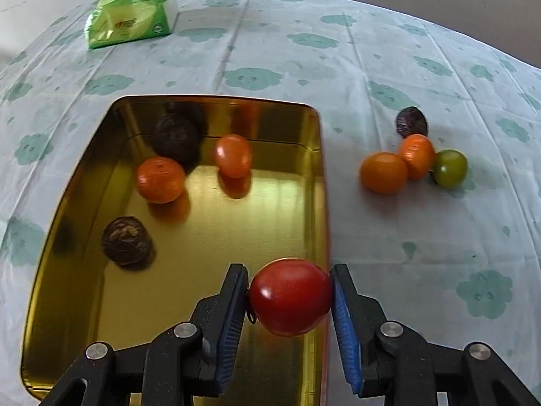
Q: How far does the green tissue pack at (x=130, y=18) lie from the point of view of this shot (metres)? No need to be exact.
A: 0.33 metres
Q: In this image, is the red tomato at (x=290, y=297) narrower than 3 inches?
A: yes
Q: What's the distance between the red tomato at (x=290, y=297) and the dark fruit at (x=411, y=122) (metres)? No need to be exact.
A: 0.23 metres
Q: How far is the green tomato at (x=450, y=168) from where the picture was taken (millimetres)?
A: 242 millimetres
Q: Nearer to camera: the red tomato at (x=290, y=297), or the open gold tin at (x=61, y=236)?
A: the red tomato
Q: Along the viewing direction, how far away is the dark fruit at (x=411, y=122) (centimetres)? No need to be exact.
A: 27 centimetres
